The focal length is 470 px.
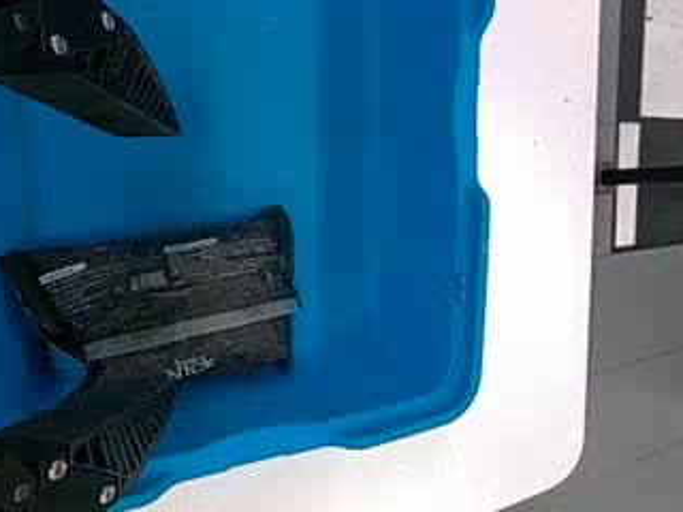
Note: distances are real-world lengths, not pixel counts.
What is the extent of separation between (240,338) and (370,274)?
95 mm

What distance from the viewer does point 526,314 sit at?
0.36 metres

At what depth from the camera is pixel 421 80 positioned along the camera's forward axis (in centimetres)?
24.4

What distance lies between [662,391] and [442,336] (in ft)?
6.27

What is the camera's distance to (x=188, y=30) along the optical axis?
0.764ft

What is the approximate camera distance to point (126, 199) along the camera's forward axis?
226mm

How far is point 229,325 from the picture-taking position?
21.6 centimetres

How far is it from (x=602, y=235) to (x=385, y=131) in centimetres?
146.5

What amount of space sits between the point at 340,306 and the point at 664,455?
2067 millimetres

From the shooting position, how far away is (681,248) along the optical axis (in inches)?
65.47

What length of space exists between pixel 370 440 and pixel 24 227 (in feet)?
0.61

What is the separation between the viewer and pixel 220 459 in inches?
7.72

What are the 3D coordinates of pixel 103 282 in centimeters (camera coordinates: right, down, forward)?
(-10.3, 1.1, 20.0)

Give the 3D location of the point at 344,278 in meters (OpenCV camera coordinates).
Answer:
(0.002, 0.014, 0.282)

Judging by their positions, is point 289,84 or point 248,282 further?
point 289,84

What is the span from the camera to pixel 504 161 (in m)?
0.33

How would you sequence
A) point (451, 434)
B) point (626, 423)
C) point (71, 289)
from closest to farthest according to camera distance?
1. point (71, 289)
2. point (451, 434)
3. point (626, 423)

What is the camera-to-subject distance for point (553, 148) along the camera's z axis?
1.141 ft

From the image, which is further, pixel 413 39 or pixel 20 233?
pixel 413 39

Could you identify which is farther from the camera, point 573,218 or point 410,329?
point 573,218

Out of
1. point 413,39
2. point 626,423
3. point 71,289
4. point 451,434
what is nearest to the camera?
point 71,289

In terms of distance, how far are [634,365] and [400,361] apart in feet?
5.63

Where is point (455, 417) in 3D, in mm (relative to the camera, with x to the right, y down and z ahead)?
(59, 83, 237)
